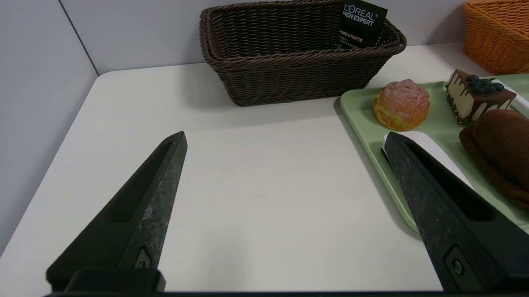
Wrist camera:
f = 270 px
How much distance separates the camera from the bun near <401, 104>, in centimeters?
36cm.
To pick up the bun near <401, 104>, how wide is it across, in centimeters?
7cm.
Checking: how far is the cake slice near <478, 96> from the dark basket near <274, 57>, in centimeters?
29cm.
